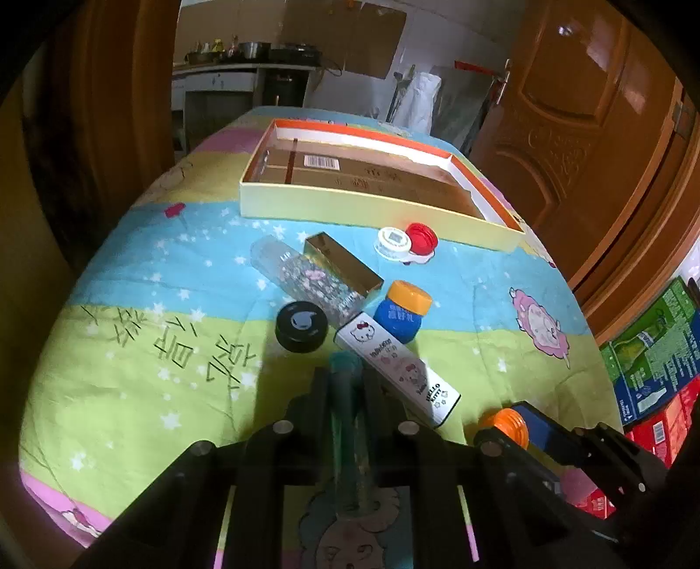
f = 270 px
> camera to the gold box at 344,263 distance pls
In meters, please. A rough figure will do.
roughly 0.18m
> At what distance from the camera does the white cap at 394,243 appear? In meters, please. A rough figure will do.
roughly 0.21m
> Quick one: depth of the blue jar at 400,317? In meters, please. A rough figure will do.
roughly 0.16m
> How far back from the lens is the slim teal tube at 346,438? In meters, please. A rough figure will do.
roughly 0.10m
> Length of the straight line joining the black round lid at 302,326 and the blue jar at 400,317? In meters, please. A rough figure will do.
roughly 0.06m
> Kindly provide the distance between the white cap at 394,243 and the open shallow box at 372,206. In meters, please. A rough figure will do.
roughly 0.04m
> The open shallow box at 372,206 is how far from the camera? In meters, please. A rough figure will do.
roughly 0.21m
